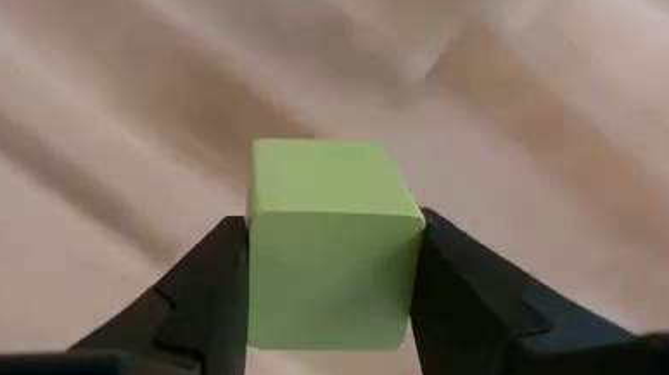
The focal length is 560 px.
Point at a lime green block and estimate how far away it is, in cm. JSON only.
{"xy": [334, 215], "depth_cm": 9.2}
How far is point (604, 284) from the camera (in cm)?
25.3
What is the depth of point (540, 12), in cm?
23.9
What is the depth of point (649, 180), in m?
0.25
